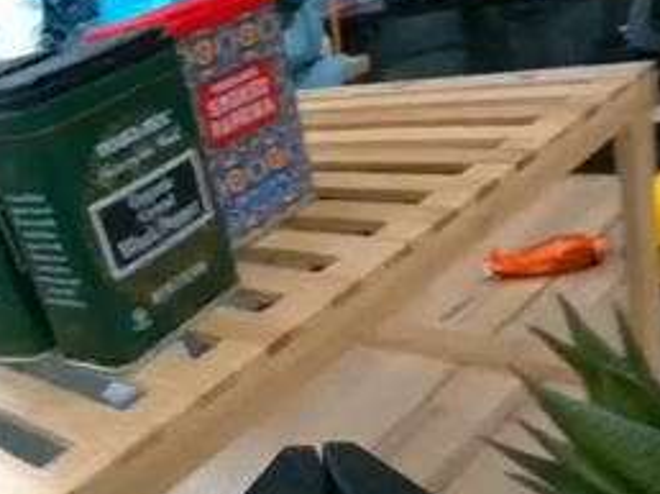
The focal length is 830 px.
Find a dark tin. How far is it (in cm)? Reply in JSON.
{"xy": [90, 203], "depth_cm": 22.2}
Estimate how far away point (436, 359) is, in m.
0.53
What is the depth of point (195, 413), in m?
0.22
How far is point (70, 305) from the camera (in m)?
0.24
